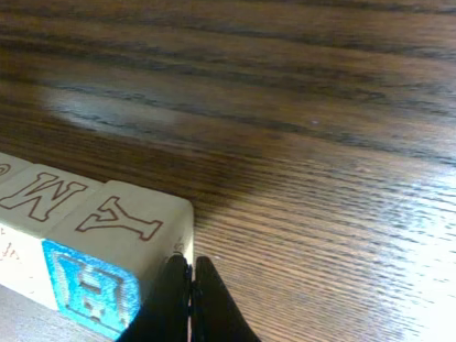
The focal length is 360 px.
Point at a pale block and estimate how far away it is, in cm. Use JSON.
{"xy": [13, 214], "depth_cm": 10.1}
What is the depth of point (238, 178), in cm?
9.5
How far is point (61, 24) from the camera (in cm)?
9.9
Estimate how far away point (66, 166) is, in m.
0.123
